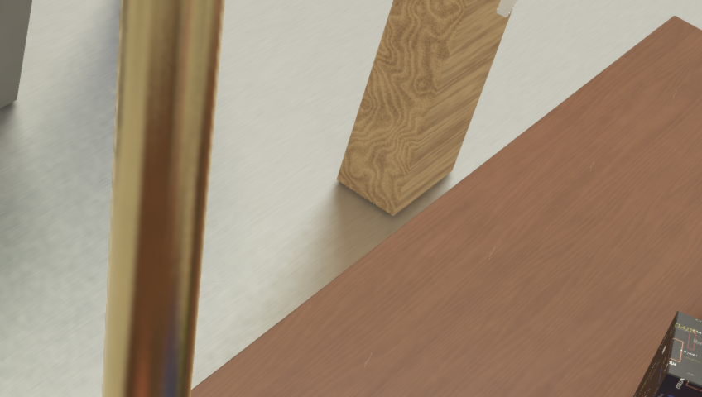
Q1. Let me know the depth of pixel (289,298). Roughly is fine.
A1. 2318 mm

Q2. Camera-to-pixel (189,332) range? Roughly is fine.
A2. 904 mm

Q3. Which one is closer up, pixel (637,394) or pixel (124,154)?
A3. pixel (124,154)

